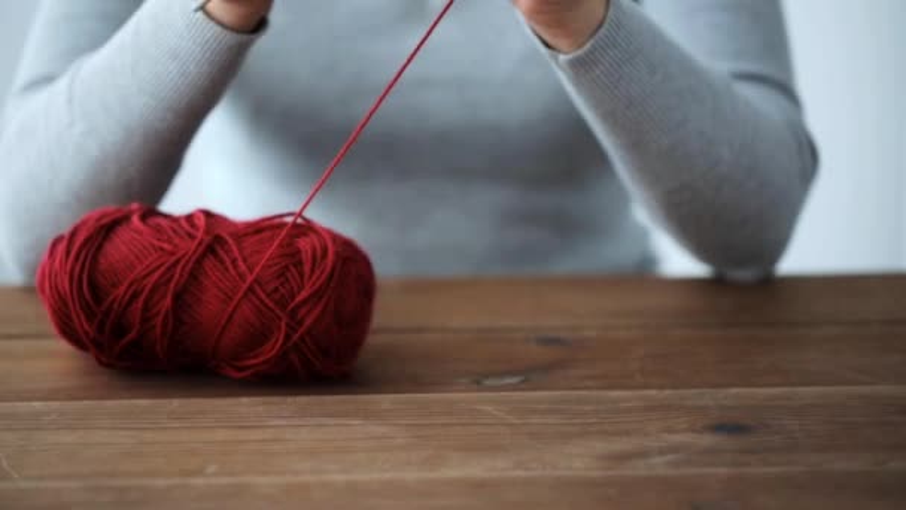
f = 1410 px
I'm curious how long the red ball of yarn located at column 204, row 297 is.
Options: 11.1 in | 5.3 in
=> 5.3 in
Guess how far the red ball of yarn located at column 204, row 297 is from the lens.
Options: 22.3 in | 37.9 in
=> 22.3 in
